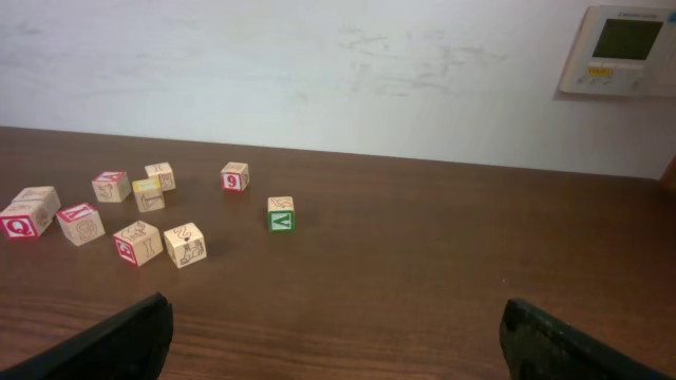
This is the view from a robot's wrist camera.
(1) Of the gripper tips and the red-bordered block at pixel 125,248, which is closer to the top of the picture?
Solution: the red-bordered block at pixel 125,248
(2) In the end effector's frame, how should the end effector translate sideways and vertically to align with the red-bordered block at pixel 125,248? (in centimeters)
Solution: left 21.0 cm; down 12.3 cm
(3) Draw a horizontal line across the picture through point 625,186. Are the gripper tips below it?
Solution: yes
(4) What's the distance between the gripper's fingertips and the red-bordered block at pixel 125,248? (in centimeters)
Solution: 32.2 cm
